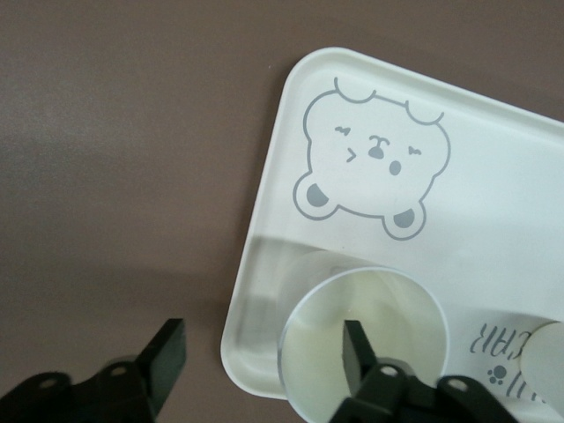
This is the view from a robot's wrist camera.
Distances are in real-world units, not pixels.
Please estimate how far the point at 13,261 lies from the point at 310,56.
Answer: It comes to 21.0 cm.
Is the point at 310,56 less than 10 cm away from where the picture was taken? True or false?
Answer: False
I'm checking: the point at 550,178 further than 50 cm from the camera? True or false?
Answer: False
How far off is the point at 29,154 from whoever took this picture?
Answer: It's about 19.3 cm away.
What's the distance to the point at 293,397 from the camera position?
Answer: Roughly 14.5 cm.
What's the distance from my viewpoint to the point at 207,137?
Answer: Maybe 20.7 cm.
